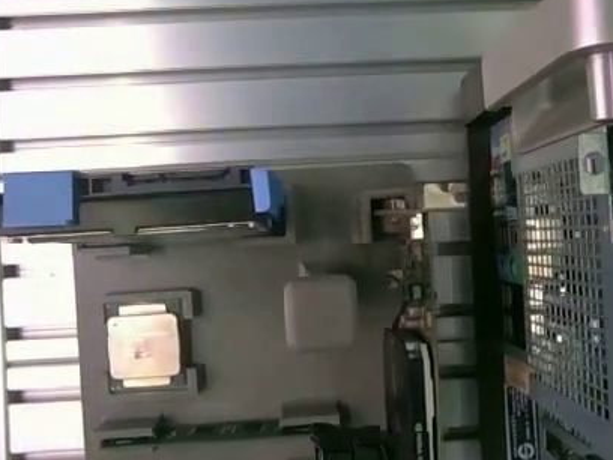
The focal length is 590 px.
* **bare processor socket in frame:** false
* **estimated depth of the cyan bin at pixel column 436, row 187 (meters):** no cyan bin in this image
* **point column 522, row 308 depth (meters):** 0.327
* **dist the grey tray at pixel column 233, row 310 to point column 532, row 62 (meters):** 0.223
